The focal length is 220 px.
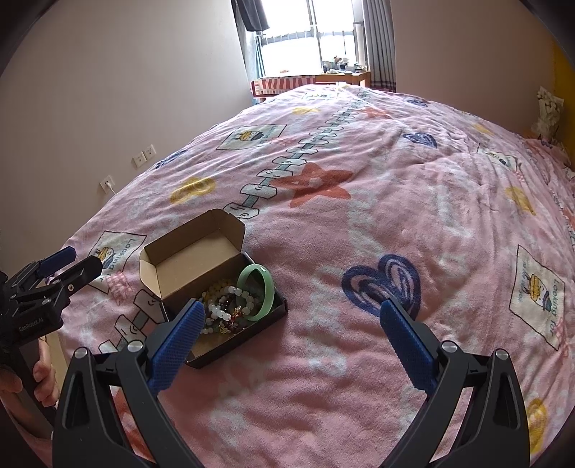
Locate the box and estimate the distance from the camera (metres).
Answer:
(224,346), 0.236 metres

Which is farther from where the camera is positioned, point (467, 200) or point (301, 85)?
point (301, 85)

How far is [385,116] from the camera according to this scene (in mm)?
708

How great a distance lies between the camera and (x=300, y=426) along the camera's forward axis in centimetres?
17.9

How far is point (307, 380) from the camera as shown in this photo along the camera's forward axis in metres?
0.216

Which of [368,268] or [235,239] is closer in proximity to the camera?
[368,268]

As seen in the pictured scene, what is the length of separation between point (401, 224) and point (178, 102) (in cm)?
171.6

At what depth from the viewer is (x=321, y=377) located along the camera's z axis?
217mm

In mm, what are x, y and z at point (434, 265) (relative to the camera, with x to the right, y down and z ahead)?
(221, 43, 284)

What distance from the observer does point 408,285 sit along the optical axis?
10.82 inches

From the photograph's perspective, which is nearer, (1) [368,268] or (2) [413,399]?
(2) [413,399]

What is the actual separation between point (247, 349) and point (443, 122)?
3.369 feet

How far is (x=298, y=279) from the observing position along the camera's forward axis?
12.34 inches

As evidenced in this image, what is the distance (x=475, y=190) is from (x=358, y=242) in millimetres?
352

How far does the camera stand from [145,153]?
1248 millimetres

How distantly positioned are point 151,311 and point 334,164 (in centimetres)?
47.4

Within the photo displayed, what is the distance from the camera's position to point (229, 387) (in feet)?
0.716

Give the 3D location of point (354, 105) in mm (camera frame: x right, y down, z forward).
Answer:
(281, -567, 800)
